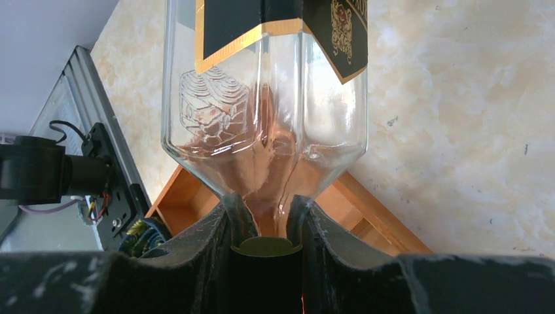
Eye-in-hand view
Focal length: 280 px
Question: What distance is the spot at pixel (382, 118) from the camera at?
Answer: 247 mm.

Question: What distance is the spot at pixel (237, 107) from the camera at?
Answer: 82 mm.

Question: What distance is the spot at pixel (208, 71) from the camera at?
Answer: 85 mm.

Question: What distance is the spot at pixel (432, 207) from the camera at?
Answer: 221 mm.

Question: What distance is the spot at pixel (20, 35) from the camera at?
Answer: 518 mm.

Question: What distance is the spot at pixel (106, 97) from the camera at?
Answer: 514 mm.

